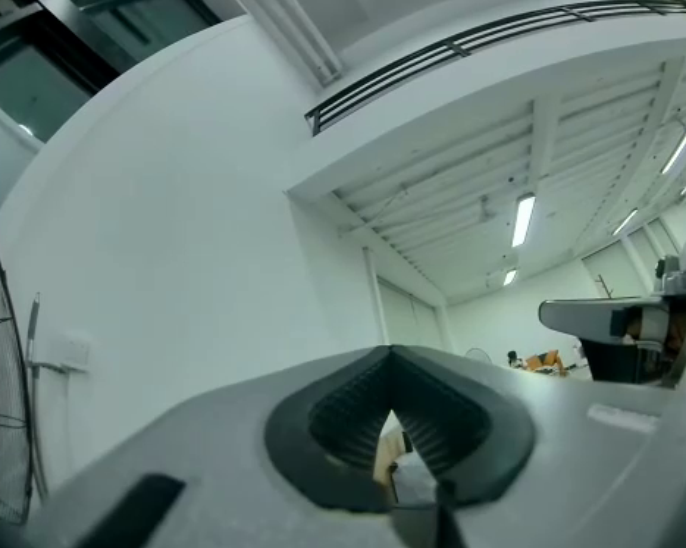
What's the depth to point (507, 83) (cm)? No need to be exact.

75

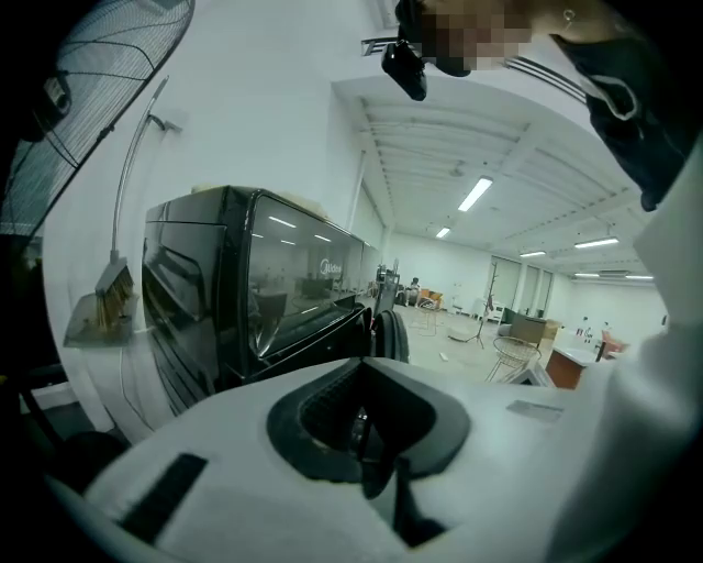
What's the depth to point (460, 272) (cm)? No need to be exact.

454

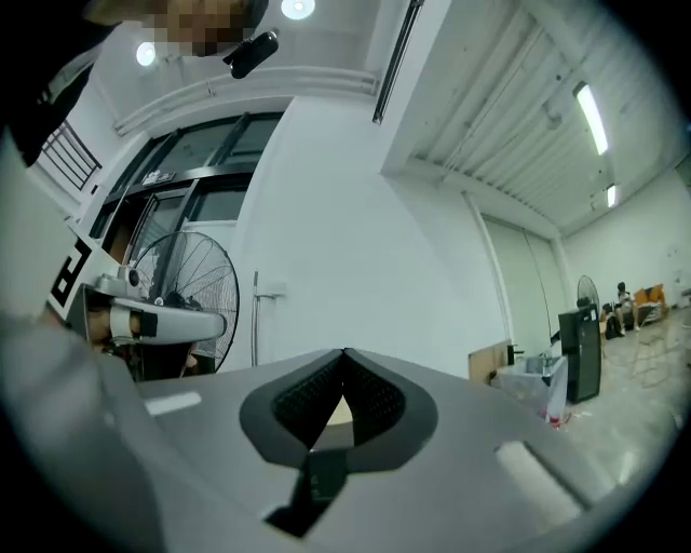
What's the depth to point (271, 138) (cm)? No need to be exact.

137

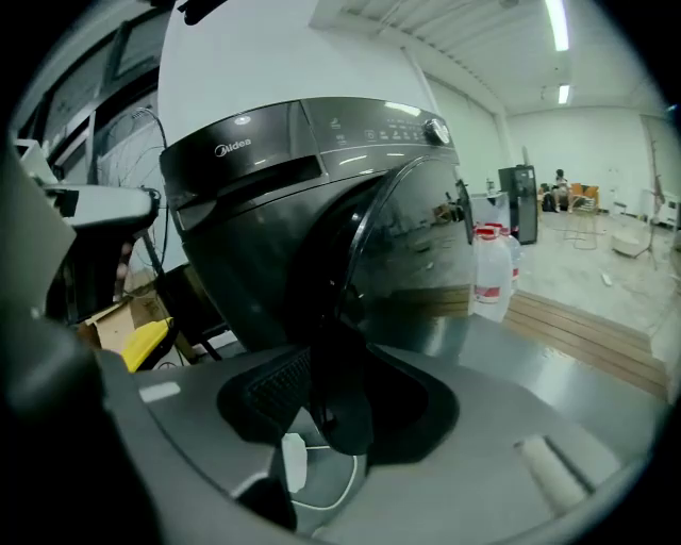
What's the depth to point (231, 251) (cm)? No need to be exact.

16

